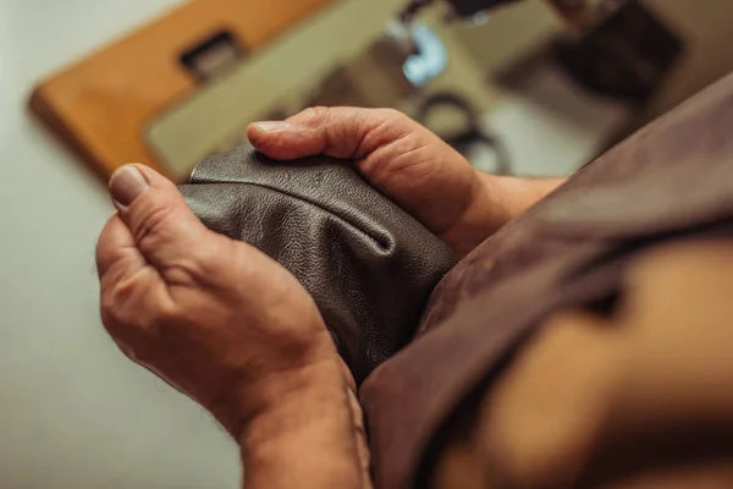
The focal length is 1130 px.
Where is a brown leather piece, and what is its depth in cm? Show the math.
Location: (329, 243)
Opposite edges: (209, 158), (422, 312)
Span in pixels = √((422 - 209)² + (312 - 158)²) = 263 px
Physical span ≈ 13.5 cm
Depth = focal length · physical span / span in pixels = 1130 · 13.5 / 263 = 58.0 cm
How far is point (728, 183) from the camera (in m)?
0.43
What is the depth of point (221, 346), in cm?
52.0
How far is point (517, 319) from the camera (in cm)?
44.1
